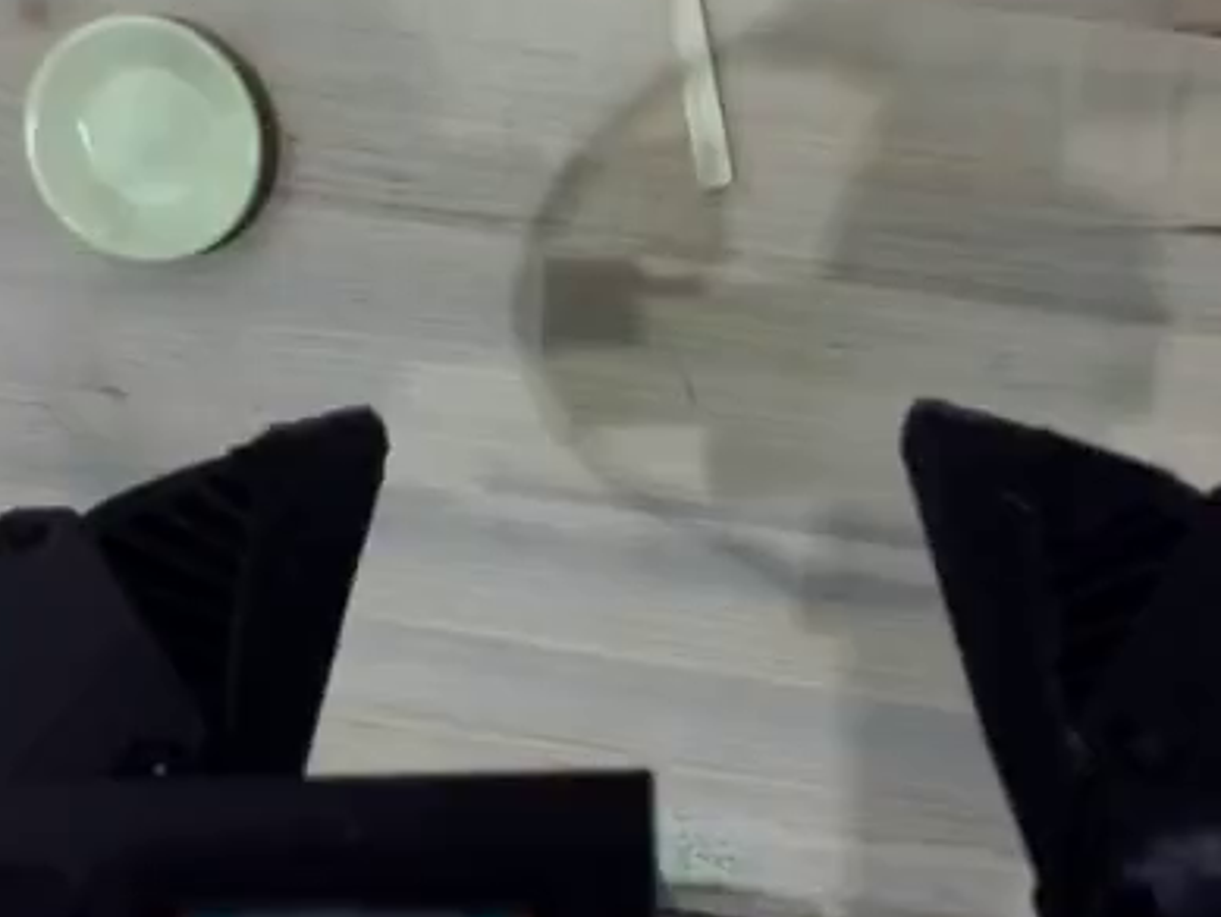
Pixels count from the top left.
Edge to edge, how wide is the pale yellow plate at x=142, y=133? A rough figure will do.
My estimate is 0.08 m.
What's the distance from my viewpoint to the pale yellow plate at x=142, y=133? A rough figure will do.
About 0.38 m from the camera.
